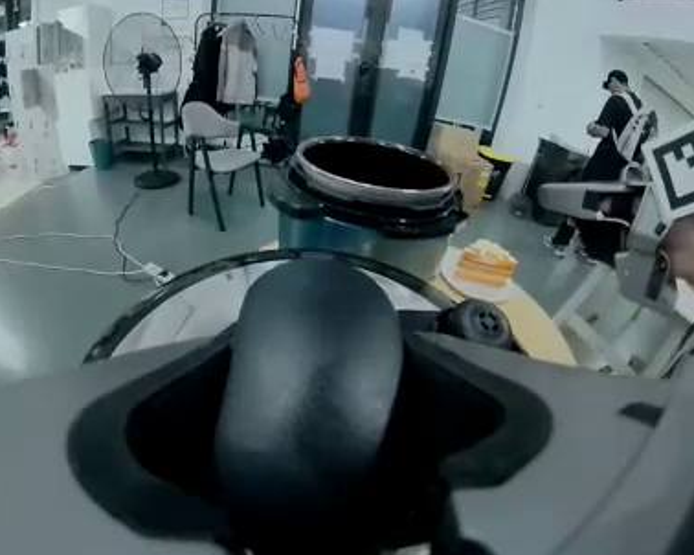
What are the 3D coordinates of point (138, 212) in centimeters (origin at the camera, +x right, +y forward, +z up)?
(-153.6, 167.7, 40.8)

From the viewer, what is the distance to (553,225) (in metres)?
2.751

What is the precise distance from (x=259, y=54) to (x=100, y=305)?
2681mm

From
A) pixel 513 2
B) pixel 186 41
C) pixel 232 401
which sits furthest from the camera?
pixel 513 2

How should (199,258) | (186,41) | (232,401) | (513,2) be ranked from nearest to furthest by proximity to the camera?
(232,401)
(199,258)
(186,41)
(513,2)

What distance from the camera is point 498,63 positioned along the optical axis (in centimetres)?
250.4

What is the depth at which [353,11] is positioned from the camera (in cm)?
199.3

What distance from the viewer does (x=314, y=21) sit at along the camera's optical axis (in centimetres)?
201.8

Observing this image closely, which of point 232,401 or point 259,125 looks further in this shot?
point 259,125

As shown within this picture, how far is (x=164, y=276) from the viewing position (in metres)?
1.288

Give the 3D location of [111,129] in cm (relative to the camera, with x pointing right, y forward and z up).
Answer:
(-242.4, 195.2, 137.9)

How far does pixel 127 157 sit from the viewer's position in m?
2.321

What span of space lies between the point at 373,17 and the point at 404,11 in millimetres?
357

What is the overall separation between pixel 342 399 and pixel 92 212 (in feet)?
7.944

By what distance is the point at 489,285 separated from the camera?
52.9cm

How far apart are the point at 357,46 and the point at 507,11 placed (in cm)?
199.1

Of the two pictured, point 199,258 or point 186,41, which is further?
point 186,41

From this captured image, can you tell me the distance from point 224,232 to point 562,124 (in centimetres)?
409.2

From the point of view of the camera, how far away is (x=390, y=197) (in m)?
0.269

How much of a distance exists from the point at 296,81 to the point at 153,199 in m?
1.657

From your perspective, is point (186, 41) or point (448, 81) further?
point (448, 81)

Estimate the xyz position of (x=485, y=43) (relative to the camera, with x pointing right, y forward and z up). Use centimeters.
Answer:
(174.0, 233.6, 258.5)

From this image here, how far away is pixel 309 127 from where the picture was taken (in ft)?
9.208
